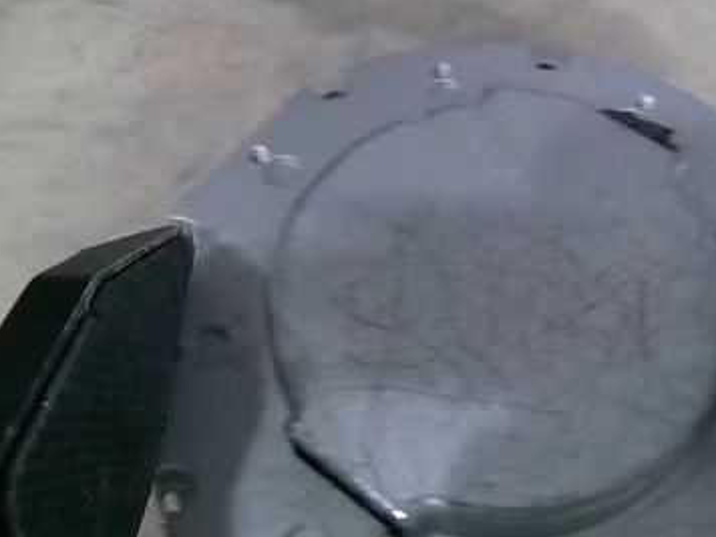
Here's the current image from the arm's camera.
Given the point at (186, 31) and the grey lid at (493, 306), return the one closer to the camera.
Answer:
grey lid at (493, 306)
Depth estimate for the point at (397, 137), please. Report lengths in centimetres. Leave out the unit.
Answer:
10.9
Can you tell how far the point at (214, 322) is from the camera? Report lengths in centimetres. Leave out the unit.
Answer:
10.0
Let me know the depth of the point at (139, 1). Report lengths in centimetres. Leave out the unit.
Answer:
21.2
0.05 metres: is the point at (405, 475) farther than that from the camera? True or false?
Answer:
True.
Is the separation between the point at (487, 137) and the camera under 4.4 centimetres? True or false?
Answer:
False.
